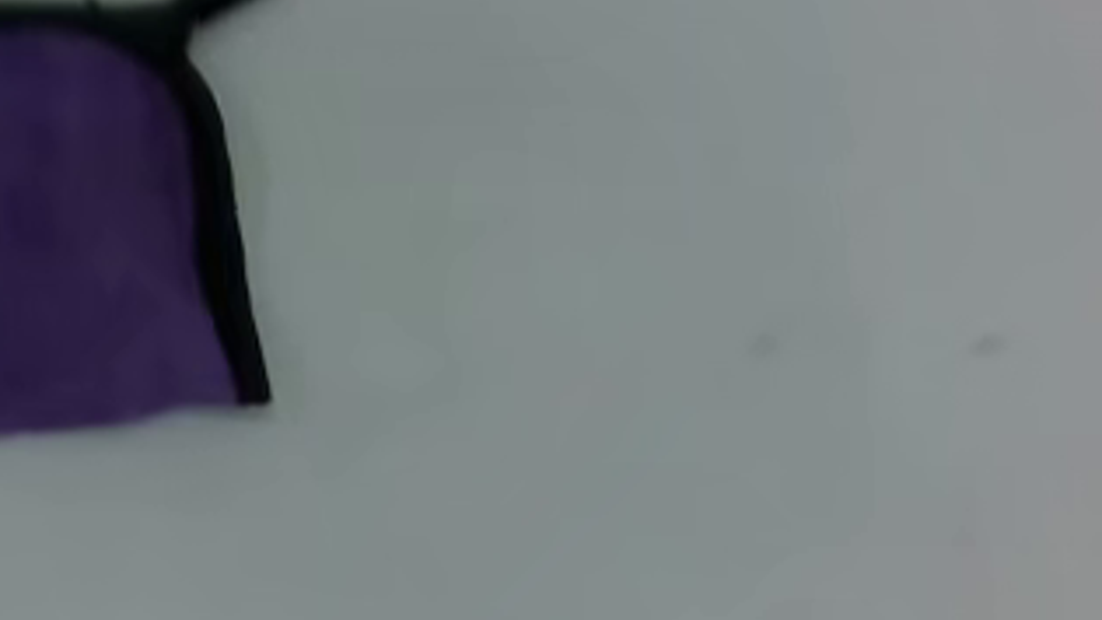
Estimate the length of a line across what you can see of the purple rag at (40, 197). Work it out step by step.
Physical span ≈ 11.3 cm
Endpoints: (31, 433), (48, 2)
Span in pixels = √((48 − 31)² + (433 − 2)²) = 431 px
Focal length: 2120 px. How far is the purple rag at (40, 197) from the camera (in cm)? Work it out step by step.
Depth = focal length × physical span / span in pixels = 2120 × 11.3 / 431 = 55.6 cm
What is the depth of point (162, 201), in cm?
53.4
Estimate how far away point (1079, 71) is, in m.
0.57
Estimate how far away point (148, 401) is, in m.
0.52
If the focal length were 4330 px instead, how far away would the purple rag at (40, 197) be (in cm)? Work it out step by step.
Depth = focal length × physical span / span in pixels = 4330 × 11.3 / 431 = 113.5 cm
